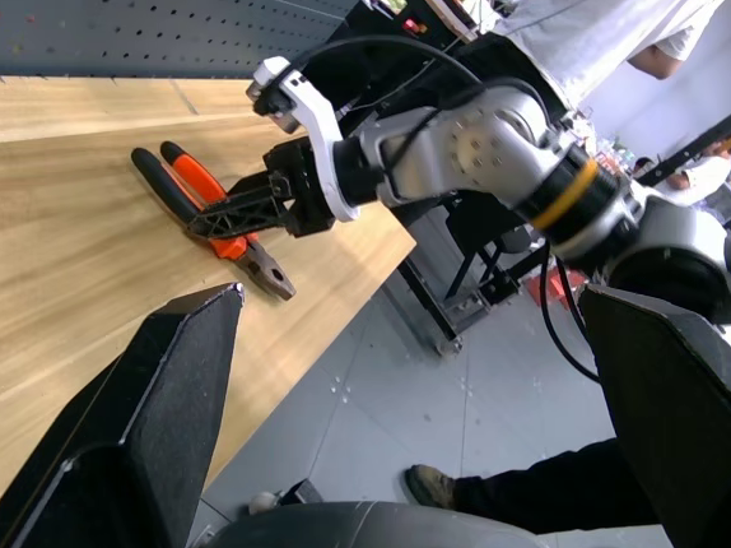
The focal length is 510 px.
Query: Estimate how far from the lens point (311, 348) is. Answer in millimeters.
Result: Around 392mm
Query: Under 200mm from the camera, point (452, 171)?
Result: No
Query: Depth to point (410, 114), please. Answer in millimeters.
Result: Around 340mm
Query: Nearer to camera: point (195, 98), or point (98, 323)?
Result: Point (98, 323)
